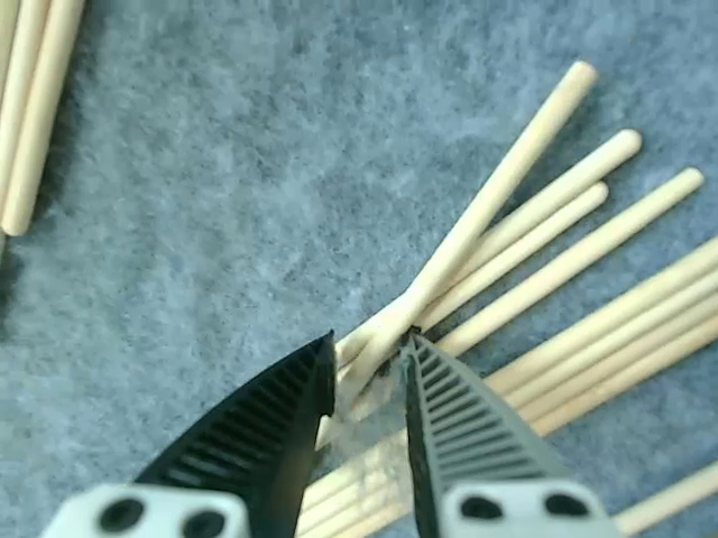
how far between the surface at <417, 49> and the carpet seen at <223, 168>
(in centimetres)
5.1 centimetres
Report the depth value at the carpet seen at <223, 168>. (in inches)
4.7 inches
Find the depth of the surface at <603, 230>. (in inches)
4.5 inches
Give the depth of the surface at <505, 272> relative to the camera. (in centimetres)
12.0 centimetres
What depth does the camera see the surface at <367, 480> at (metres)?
0.139 metres
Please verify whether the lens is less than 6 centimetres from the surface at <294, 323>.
No
